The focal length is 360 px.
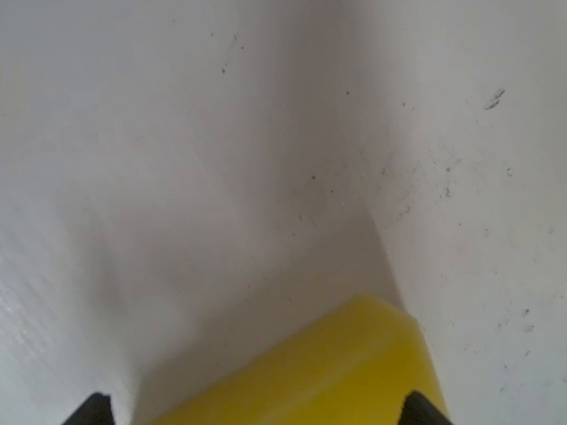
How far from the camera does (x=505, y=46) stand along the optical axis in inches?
6.39

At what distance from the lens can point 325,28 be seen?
0.134 metres

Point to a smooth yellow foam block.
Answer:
[299,389]

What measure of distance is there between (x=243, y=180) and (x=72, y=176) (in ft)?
0.179

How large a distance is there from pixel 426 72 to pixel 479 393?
0.433ft

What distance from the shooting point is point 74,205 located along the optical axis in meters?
0.109

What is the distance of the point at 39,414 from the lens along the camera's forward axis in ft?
0.365

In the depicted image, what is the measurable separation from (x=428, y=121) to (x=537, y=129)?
58 millimetres

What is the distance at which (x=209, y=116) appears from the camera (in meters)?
0.122

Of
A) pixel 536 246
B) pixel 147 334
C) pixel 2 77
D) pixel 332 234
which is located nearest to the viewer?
pixel 2 77

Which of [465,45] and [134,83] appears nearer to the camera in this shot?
[134,83]

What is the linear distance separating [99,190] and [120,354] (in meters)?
0.051

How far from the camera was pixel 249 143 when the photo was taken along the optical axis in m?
0.127

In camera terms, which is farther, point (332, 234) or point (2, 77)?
point (332, 234)

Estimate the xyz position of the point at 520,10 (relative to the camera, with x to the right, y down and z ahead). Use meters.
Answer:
(0.100, -0.081, 0.164)

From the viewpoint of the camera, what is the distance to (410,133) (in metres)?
0.150

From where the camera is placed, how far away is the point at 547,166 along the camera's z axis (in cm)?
17.6

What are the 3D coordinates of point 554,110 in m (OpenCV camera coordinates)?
(0.121, -0.043, 0.175)
